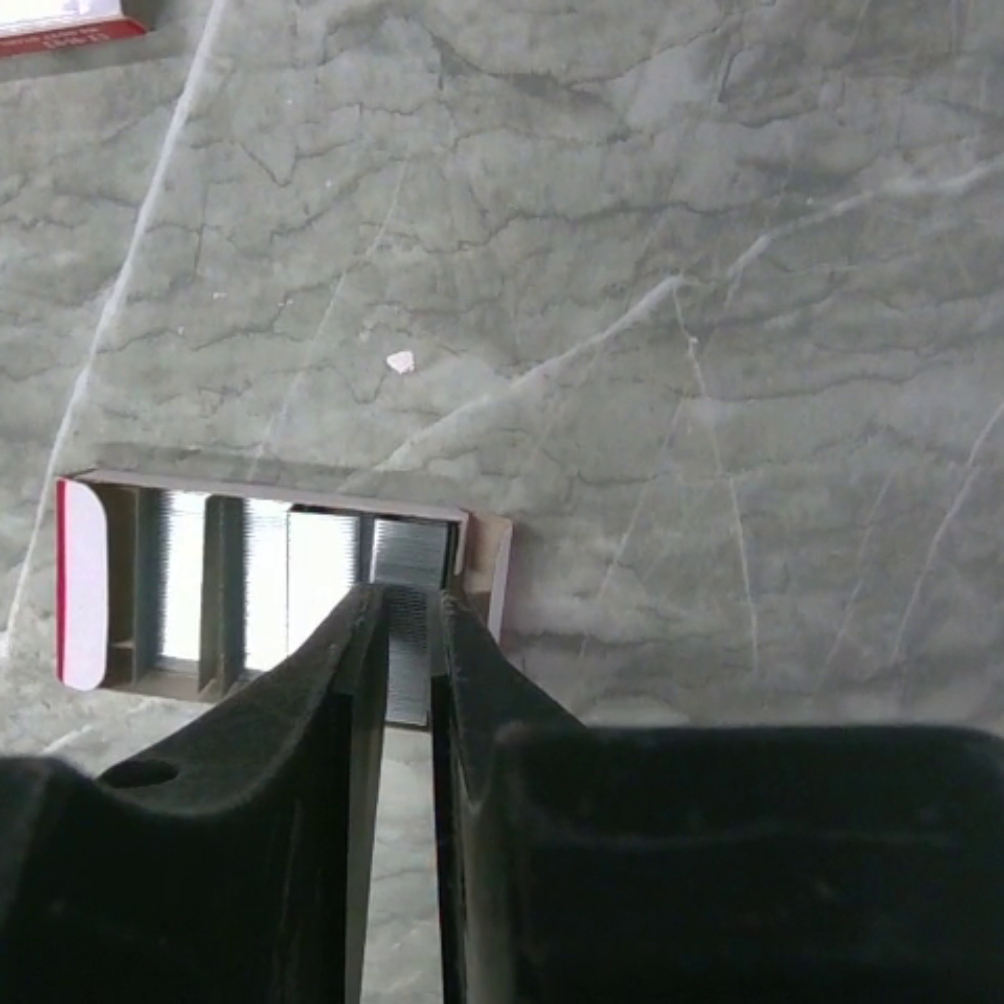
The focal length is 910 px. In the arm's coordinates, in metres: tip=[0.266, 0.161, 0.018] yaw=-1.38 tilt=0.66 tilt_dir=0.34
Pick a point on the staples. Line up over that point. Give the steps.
Staples: pixel (266, 578)
Where the gripper would land: (419, 588)
Gap right in the picture ≈ -0.026 m
Gap up in the picture ≈ 0.002 m
Picture right, in the arm's axes = (cos(yaw), sin(yaw)) = (cos(-1.38), sin(-1.38)) = (0.190, -0.982)
Picture up, in the arm's axes = (-sin(yaw), cos(yaw)) = (0.982, 0.190)
Move = gap right · picture right + gap up · picture up = -0.026 · (0.190, -0.982) + 0.002 · (0.982, 0.190) = (-0.003, 0.026) m
New position = tip + move = (0.266, 0.161) + (-0.003, 0.026) = (0.263, 0.187) m
Length of the move = √((-0.003)² + 0.026²) = 0.026 m
Lined up before moving (within 0.02 m)? 0.026 ≥ 0.02, so no
